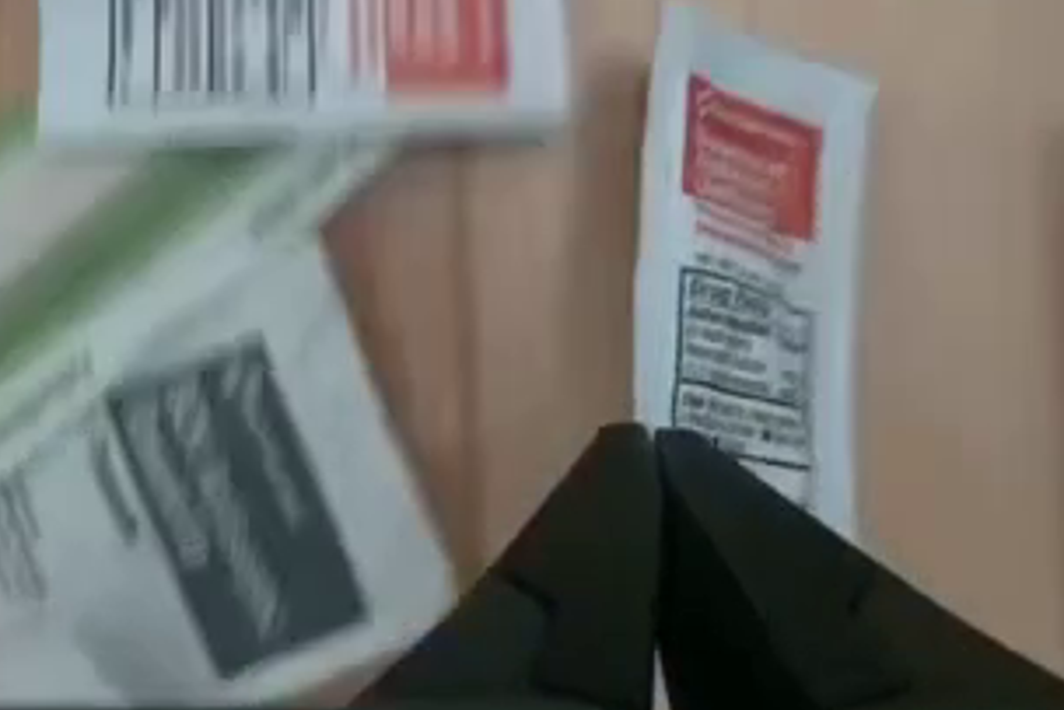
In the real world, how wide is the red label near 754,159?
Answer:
1.8 centimeters
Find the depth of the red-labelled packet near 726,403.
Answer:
14.5 centimeters
